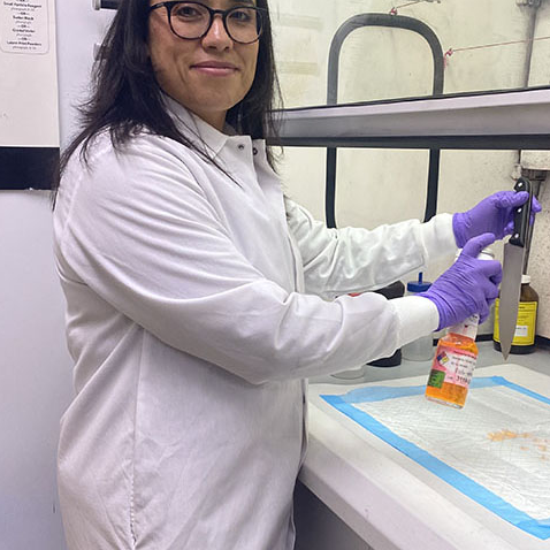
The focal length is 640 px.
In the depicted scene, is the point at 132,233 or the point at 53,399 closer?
the point at 132,233

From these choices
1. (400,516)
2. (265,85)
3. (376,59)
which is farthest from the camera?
(376,59)

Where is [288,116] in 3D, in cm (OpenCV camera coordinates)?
(3, -36, 145)

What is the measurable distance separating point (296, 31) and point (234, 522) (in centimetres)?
115

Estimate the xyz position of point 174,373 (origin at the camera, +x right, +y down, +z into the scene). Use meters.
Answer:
(-0.14, 0.14, 0.89)

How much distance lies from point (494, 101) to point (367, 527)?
1.97 feet

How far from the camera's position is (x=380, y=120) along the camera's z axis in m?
1.16

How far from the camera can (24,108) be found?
57.7 inches

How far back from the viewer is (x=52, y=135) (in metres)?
1.50

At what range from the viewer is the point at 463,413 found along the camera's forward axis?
1.16 metres

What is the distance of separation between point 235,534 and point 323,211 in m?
0.88

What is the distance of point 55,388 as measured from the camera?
5.24 ft

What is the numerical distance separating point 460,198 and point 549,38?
53 cm

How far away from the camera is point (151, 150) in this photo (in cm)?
87

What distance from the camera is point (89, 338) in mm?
964

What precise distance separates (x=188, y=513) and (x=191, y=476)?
1.9 inches

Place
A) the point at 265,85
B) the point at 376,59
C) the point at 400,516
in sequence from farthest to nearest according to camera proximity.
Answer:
the point at 376,59, the point at 265,85, the point at 400,516

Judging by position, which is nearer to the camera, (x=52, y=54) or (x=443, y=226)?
(x=443, y=226)

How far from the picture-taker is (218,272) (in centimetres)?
81

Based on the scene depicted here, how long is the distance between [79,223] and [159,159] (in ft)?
0.46

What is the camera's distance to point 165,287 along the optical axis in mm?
810

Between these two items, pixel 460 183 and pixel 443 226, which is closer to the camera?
pixel 443 226

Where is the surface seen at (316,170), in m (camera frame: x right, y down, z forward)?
(0.11, -0.26, 1.61)
